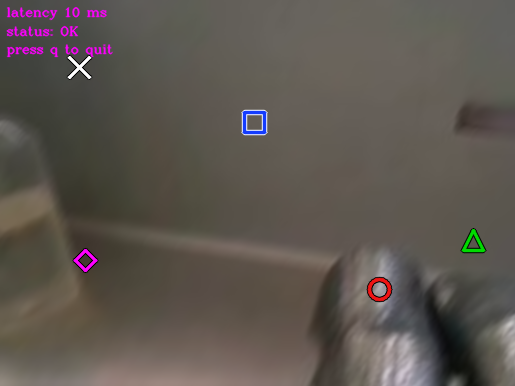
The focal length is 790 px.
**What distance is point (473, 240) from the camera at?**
Looks like 49.5 cm.

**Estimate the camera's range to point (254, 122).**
That's 52.7 cm.

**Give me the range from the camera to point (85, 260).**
Maybe 60.6 cm.

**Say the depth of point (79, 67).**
I'd estimate 57.0 cm.

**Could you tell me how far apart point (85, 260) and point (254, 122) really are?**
My estimate is 18.0 cm.

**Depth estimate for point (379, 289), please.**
Around 7.9 cm.

